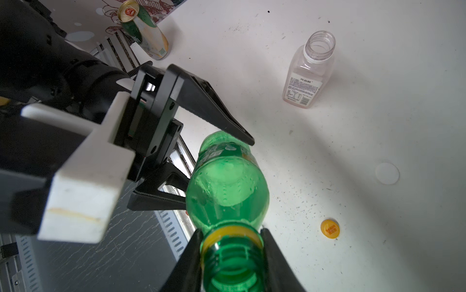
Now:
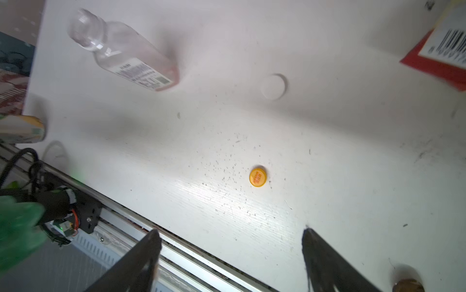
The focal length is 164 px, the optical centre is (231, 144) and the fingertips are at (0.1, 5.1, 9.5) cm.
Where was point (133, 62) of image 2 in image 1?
[315, 83]
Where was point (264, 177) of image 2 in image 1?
[337, 234]
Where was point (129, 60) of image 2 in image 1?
[315, 81]
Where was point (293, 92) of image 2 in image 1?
[398, 187]
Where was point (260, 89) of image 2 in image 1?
[374, 167]
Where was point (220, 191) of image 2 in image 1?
[289, 215]
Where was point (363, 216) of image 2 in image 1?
out of view
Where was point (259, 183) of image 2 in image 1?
[331, 235]
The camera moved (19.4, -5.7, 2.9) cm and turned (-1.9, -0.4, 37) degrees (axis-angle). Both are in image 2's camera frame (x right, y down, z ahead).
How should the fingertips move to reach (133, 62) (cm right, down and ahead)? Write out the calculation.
Same point in image 1: (315, 83)
Lens distortion: small
Corrected for the turn = (315, 83) rotated by (1.9, 0.4, -37) degrees = (261, 37)
Parallax in x = 261 - 133 = 128 px
Pixels from centre = 261 - 231 = 30 px
Depth = (focal length × move right - pixels from centre × move ahead) / parallax = (164 × 19.4 - 30 × 2.9) / 128 = (3181.6 - 87) / 128 = 3094.6 / 128 = 24.2 cm
Right of the camera ≈ -14.6 cm
Down from the camera ≈ -11.2 cm
From the fingertips = (right, down, depth) - fingertips = (-14.6, -11.2, 24.2) - (0.1, 5.1, 9.5) = (-14.7, -16.3, 14.7) cm
Between the fingers? no
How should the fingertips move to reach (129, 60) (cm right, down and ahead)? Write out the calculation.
Same point in image 1: (315, 81)
Lens distortion: small
Corrected for the turn = (315, 81) rotated by (1.9, 0.4, -37) degrees = (260, 36)
Parallax in x = 260 - 129 = 131 px
Pixels from centre = 260 - 231 = 29 px
Depth = (focal length × move right - pixels from centre × move ahead) / parallax = (164 × 19.4 - 29 × 2.9) / 131 = (3181.6 - 84.1) / 131 = 3097.5 / 131 = 23.6 cm
Right of the camera ≈ -14.8 cm
Down from the camera ≈ -11.3 cm
From the fingertips = (right, down, depth) - fingertips = (-14.8, -11.3, 23.6) - (0.1, 5.1, 9.5) = (-14.9, -16.4, 14.1) cm
Between the fingers? no
